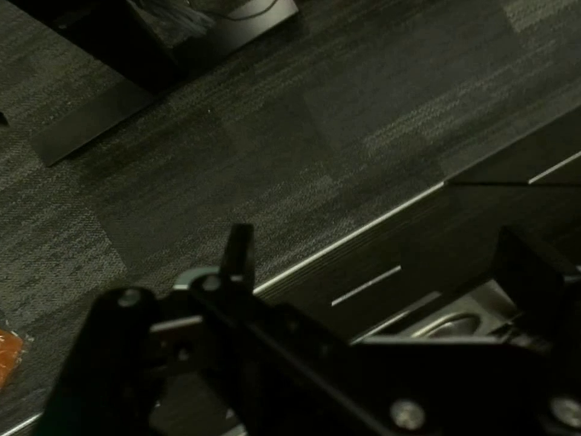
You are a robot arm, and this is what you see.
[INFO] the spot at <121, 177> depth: 105.8 cm.
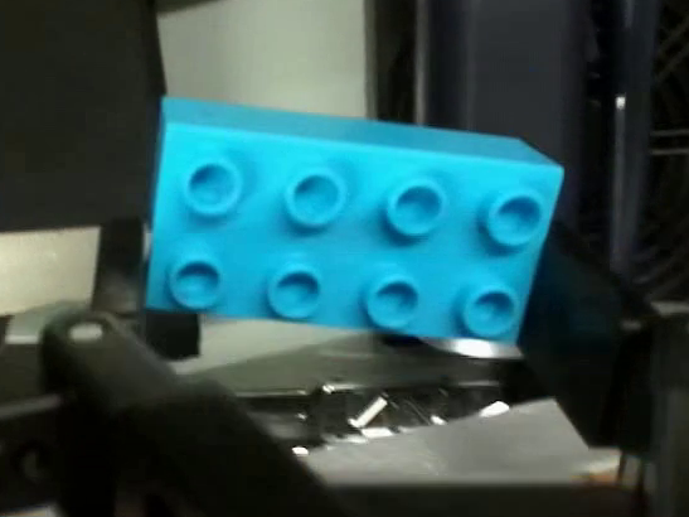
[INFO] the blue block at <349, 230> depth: 15.2 cm.
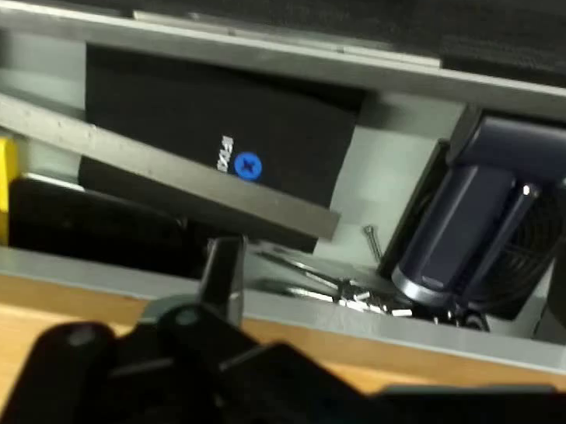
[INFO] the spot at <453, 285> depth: 45.3 cm.
